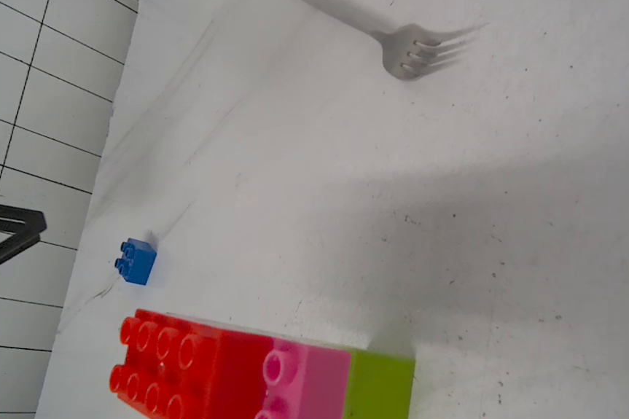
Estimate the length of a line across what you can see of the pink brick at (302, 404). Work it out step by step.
Actual size ≈ 2.5 cm
Edge pixels: (264, 398), (343, 411)
Apparent size = sqrt((343 - 264)^2 + (411 - 398)^2) = 80 px
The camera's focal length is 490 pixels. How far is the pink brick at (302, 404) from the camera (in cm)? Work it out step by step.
Depth = focal length * actual size / apparent size = 490 * 2.5 / 80 = 15.3 cm
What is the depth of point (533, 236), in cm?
20.0
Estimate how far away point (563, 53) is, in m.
0.209
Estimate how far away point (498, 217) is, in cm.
21.4
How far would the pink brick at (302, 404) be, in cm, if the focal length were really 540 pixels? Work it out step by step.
Depth = focal length * actual size / apparent size = 540 * 2.5 / 80 = 16.9 cm
